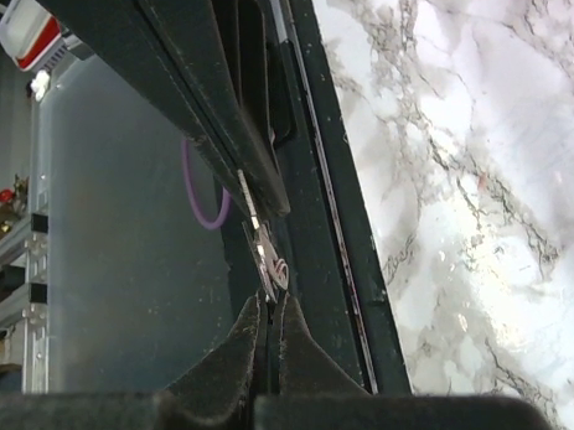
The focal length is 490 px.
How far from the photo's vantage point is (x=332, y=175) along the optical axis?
42.2cm

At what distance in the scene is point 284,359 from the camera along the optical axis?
91 millimetres

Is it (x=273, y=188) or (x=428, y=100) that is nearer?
(x=273, y=188)

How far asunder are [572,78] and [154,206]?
0.447 m

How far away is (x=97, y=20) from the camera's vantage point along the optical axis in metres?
0.123

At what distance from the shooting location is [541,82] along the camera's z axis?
321mm

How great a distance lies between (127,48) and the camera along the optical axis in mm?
128

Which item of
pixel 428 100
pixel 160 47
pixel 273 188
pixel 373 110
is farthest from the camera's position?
pixel 373 110

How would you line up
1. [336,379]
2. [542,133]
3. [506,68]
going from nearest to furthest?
[336,379] < [542,133] < [506,68]

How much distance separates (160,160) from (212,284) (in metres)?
0.194

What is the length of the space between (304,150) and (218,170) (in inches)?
11.98

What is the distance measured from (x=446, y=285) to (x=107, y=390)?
0.433 metres

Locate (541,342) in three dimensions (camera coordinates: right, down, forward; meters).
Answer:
(0.153, 0.077, 0.284)

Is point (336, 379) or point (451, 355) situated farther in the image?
point (451, 355)

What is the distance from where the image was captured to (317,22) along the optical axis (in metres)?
0.472

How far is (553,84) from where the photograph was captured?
1.034ft

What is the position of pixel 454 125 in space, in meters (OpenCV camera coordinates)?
(0.122, -0.065, 0.354)

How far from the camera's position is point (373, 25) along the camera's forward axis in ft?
1.398

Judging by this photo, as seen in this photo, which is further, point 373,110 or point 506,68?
point 373,110

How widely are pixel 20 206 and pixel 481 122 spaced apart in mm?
2144

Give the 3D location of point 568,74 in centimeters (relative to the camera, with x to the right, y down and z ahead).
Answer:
(18.0, -8.9, 31.0)

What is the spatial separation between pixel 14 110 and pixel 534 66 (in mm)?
2818

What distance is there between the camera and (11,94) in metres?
2.626
